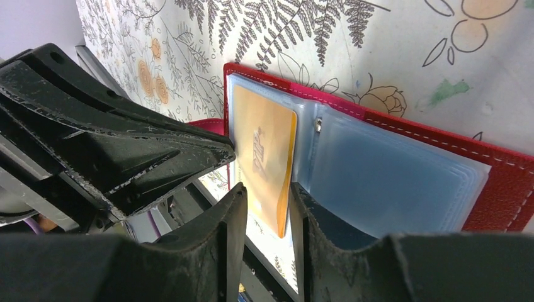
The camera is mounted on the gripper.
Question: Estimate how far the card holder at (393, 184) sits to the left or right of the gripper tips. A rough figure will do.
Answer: Right 50 millimeters

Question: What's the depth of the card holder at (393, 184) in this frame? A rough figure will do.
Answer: 107 millimeters

